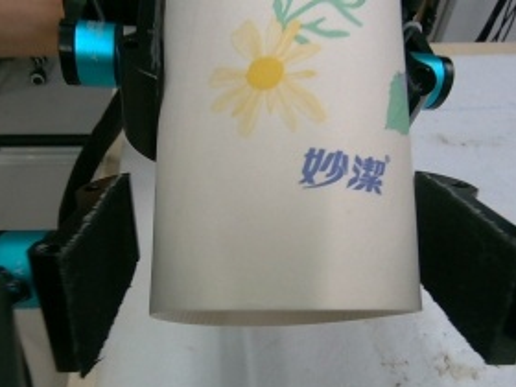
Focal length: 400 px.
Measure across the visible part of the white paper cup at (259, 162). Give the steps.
Actual size ≈ 5.4 cm
Edge pixels: (159, 162), (410, 162)
Size in the image = 410 - 159 = 251 px
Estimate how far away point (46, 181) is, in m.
1.33
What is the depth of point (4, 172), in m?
1.36
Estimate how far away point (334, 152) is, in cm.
7.7
